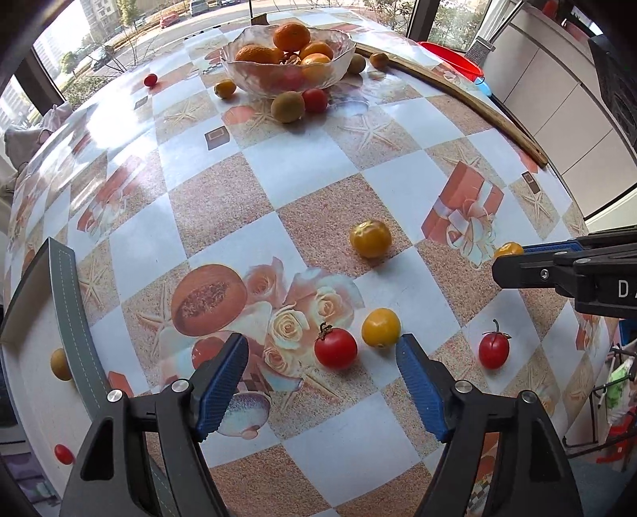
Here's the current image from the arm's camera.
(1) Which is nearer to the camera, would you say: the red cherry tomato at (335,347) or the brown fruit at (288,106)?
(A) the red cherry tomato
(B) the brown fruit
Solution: A
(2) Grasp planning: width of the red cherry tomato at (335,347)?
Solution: 2.3 cm.
